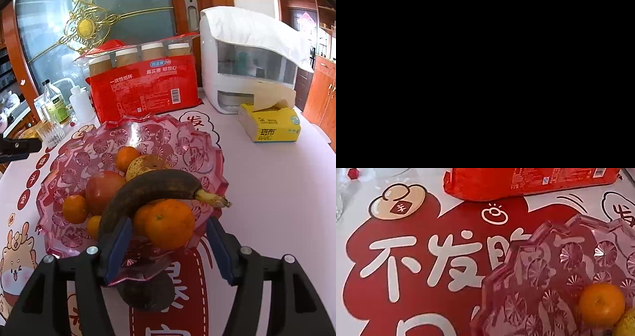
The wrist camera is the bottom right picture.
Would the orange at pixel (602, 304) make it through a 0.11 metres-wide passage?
Yes
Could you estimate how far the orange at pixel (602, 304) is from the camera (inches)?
I'd say 9.9 inches.
